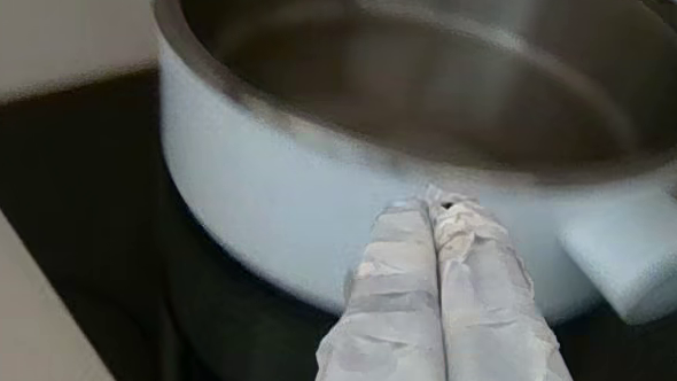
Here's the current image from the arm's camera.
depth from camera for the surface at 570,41 54.2 cm
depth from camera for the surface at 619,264 31.8 cm
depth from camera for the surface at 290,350 37.1 cm
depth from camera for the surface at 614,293 31.8 cm
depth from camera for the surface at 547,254 34.5 cm
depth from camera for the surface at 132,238 41.5 cm
